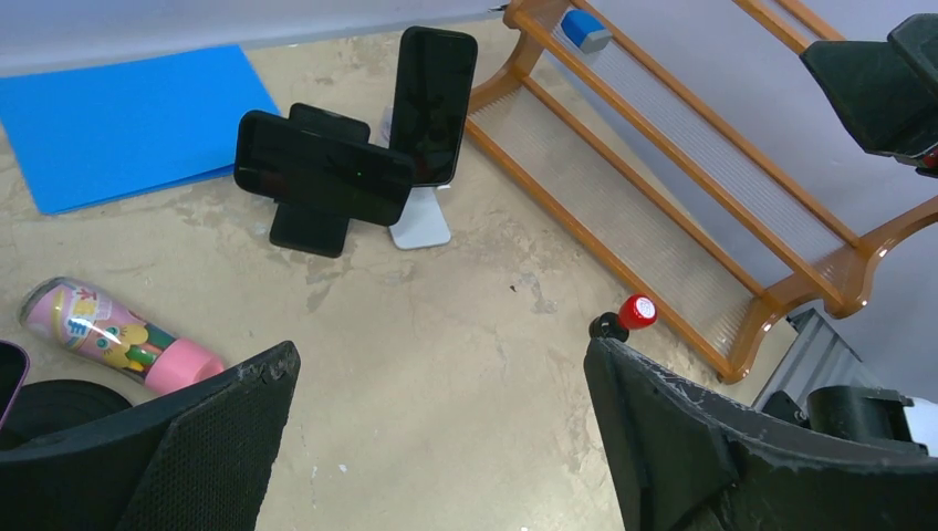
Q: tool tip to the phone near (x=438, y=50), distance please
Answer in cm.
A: 35.2 cm
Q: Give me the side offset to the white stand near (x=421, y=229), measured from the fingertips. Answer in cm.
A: Left by 5.1 cm
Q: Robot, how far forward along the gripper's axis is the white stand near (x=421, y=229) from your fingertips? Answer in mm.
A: 302 mm
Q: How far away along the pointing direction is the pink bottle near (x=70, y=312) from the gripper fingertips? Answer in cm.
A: 11.5 cm
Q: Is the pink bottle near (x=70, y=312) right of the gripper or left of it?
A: Left
